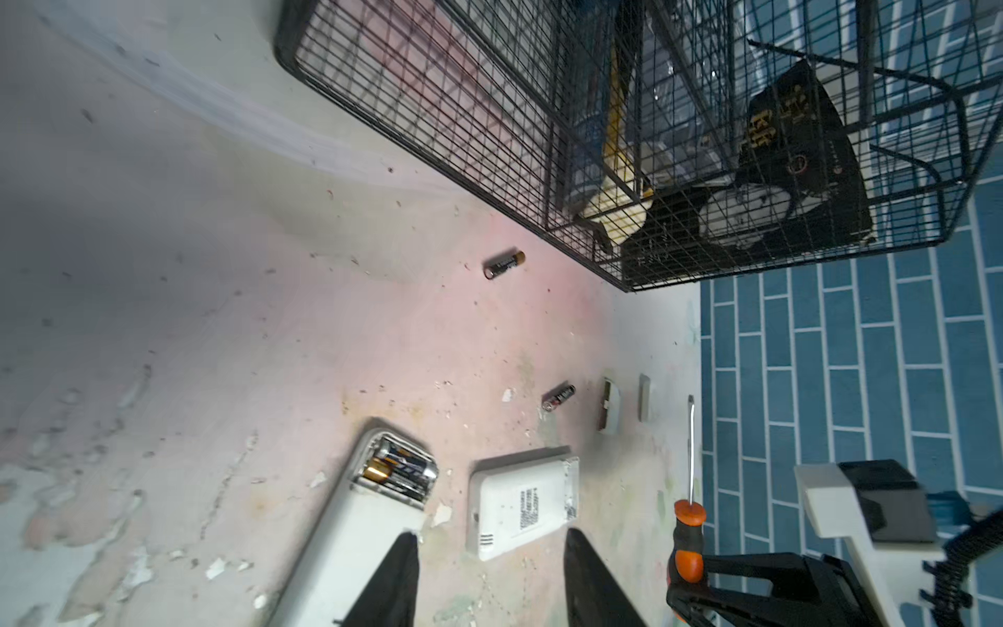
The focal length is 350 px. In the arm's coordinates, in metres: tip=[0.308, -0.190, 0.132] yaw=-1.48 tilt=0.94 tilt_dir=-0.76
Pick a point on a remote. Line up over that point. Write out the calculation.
Remote: pixel (353, 526)
Spot straight below the gripper: (309, 468)
Gap right in the picture ≈ 0.016 m
Gap up in the picture ≈ -0.027 m
Picture right, in the arm's axes = (cos(yaw), sin(yaw)) = (cos(-1.48), sin(-1.48)) = (0.091, -0.996)
Picture up, in the arm's axes = (-sin(yaw), cos(yaw)) = (0.996, 0.091)
Move = gap right · picture right + gap up · picture up = 0.016 · (0.091, -0.996) + (-0.027) · (0.996, 0.091) = (-0.025, -0.018) m
Goal = tip + move = (0.308, -0.190) + (-0.025, -0.018) = (0.283, -0.208) m
Length of the move = √((-0.025)² + (-0.018)²) = 0.031 m
Lined up to begin with (within 0.02 m)? 0.031 ≥ 0.02, so no
